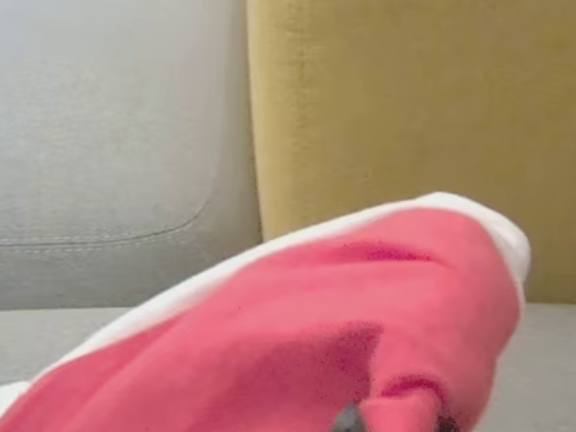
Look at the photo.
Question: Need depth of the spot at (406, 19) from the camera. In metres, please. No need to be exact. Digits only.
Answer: 0.42

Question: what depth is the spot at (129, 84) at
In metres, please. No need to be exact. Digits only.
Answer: 0.74

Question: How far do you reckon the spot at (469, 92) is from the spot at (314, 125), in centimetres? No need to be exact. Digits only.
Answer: 9

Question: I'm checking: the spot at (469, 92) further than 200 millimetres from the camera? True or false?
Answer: True

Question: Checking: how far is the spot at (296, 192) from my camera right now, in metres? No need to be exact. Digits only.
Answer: 0.48

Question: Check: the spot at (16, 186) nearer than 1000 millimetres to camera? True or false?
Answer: True

